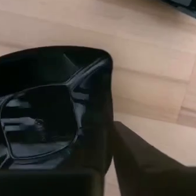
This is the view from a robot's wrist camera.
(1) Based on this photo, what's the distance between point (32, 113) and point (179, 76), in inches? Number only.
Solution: 4
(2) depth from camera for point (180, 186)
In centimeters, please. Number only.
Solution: 4
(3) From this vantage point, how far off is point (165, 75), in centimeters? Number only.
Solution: 12
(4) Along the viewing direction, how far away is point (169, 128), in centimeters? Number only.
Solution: 13
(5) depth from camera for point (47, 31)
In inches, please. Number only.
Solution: 5
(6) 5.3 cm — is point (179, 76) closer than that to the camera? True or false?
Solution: False
